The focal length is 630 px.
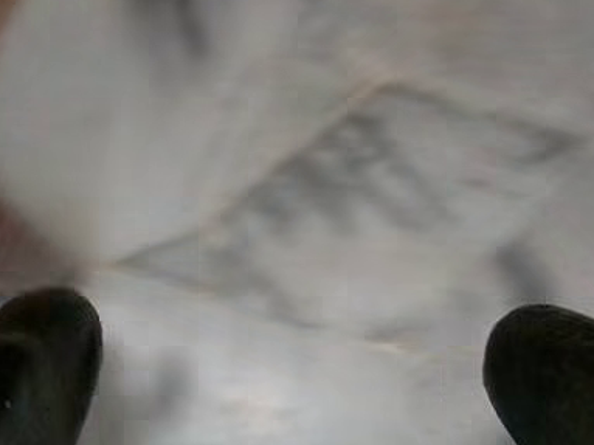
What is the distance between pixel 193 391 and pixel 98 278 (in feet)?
0.512

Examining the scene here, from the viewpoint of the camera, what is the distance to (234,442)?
0.631 metres

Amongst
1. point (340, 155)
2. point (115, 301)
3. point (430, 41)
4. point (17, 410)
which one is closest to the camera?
point (17, 410)

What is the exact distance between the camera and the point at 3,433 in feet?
0.201

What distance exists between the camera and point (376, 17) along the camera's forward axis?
86.5 centimetres

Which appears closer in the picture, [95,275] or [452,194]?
[95,275]

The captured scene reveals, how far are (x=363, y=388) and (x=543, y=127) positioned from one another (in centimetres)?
44.2

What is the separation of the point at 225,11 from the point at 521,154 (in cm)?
42.6

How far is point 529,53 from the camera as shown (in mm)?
896

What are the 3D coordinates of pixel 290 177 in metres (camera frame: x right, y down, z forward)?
(-0.008, -0.050, 0.728)

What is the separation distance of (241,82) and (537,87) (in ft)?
1.331

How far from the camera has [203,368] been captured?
2.120 feet

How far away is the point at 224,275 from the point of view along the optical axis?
2.222 feet

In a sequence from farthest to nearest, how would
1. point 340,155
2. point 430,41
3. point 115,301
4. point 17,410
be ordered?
point 430,41
point 340,155
point 115,301
point 17,410

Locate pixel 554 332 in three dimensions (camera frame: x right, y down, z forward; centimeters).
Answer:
(3.6, 1.5, 8.9)

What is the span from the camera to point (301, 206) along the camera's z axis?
71.7 cm

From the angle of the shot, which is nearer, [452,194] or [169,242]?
[169,242]

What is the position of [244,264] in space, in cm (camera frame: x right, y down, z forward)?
(-5.8, 4.7, 68.4)

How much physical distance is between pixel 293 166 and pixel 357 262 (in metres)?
0.133

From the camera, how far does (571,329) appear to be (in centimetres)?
8.8

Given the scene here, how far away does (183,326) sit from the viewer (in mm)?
654

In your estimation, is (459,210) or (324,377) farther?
(459,210)

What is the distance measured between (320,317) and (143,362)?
19.5 cm
